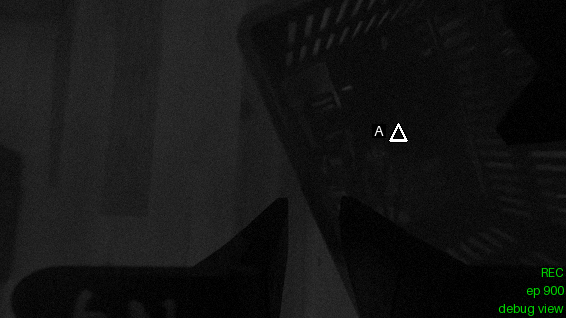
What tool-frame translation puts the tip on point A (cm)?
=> right: 6.0, then up: 0.8, then forward: 8.1
